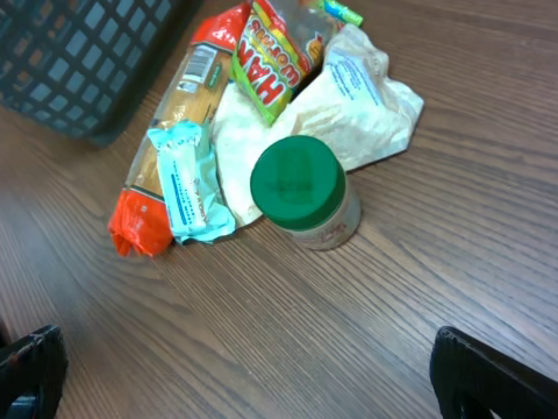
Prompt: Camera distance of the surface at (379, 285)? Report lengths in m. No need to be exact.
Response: approx. 0.30 m

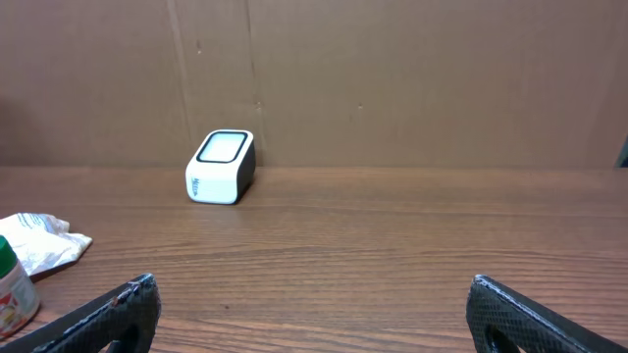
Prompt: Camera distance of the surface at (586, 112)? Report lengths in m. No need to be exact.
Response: approx. 0.55 m

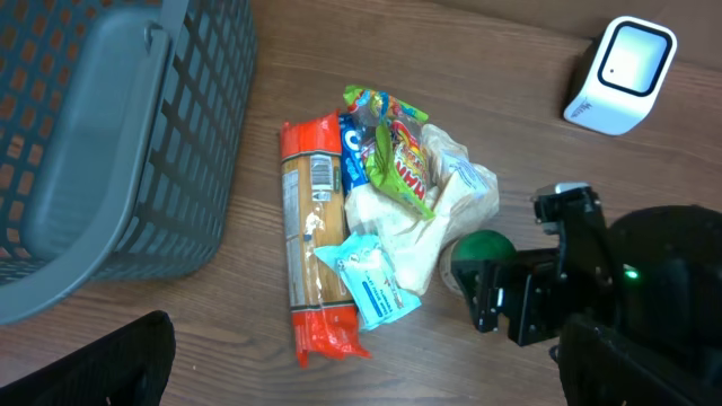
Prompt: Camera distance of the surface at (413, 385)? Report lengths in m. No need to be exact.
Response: approx. 0.42 m

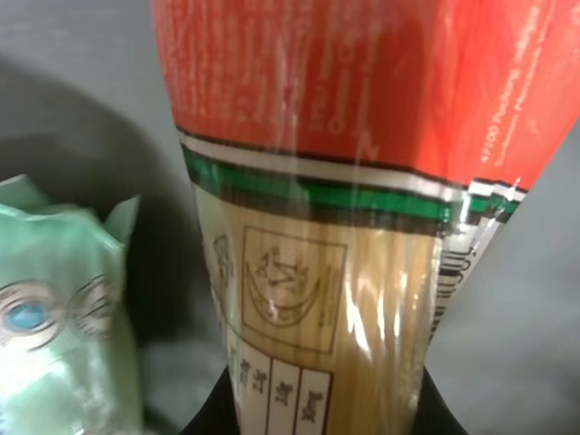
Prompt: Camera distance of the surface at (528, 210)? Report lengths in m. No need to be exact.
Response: approx. 0.10 m

